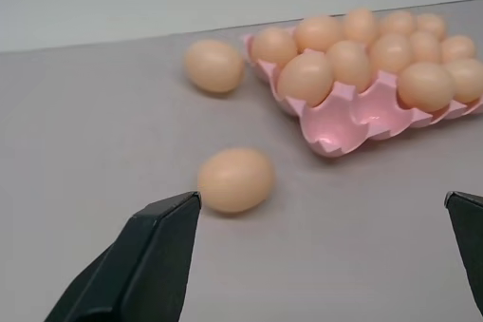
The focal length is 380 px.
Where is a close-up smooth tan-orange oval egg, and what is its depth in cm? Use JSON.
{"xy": [306, 79], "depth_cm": 26.7}
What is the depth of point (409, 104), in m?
0.296
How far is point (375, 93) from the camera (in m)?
0.298
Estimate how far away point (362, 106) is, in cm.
29.4
